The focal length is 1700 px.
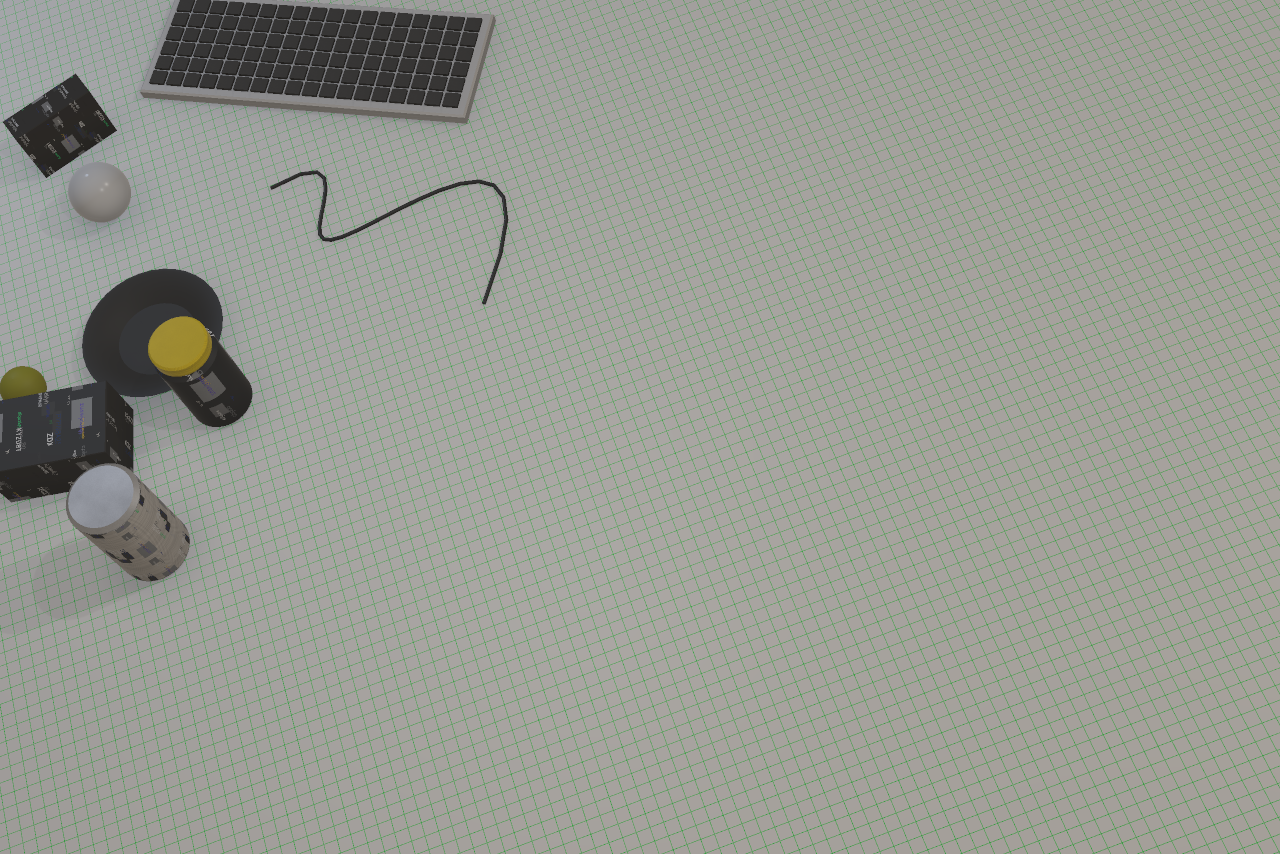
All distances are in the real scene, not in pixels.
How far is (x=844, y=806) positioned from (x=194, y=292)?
2.614ft

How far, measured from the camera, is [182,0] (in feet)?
5.985

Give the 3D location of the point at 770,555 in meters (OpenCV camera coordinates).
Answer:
(0.113, 0.111, 1.474)

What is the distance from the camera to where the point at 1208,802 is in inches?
52.53

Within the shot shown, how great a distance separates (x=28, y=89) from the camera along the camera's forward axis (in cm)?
182.3

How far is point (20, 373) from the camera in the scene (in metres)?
1.616

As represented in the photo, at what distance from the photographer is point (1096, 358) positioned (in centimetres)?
151.2

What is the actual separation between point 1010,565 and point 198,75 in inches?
38.27

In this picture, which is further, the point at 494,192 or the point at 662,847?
the point at 494,192

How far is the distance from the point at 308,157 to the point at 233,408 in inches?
11.74

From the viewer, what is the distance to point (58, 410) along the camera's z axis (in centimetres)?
156.6

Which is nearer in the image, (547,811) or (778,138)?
(547,811)

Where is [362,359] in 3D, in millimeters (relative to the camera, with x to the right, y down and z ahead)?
(-264, -64, 1618)

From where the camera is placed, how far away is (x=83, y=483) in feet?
4.790

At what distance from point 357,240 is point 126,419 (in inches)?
11.05

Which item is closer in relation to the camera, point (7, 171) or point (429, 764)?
point (429, 764)

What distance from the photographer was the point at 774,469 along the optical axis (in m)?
1.509
